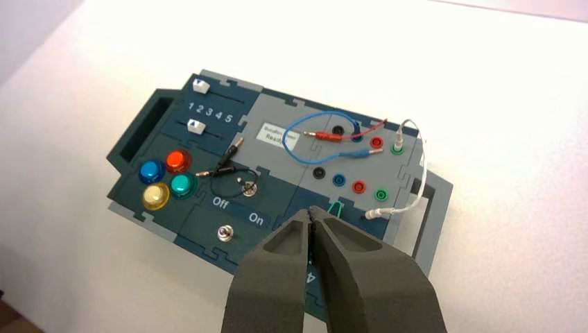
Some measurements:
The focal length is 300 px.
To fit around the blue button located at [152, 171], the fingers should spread 2.9 centimeters.
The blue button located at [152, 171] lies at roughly 34.4 centimeters from the camera.
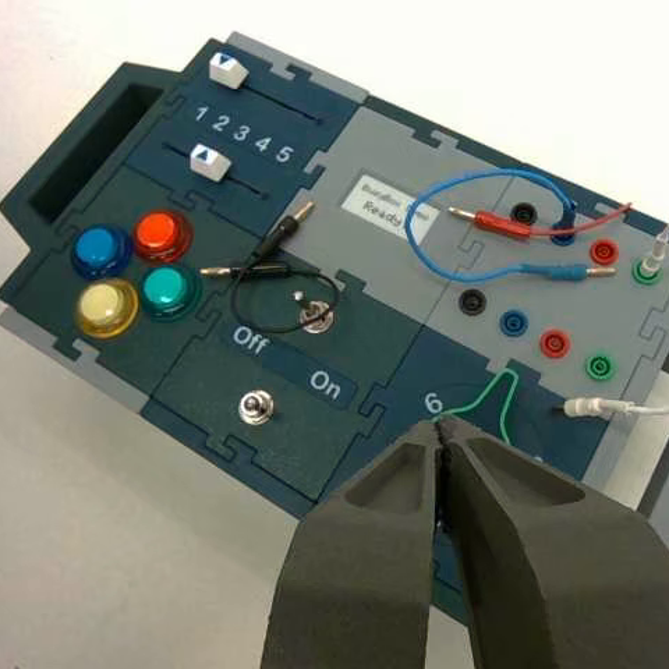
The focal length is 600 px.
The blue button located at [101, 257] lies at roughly 30.9 centimeters from the camera.
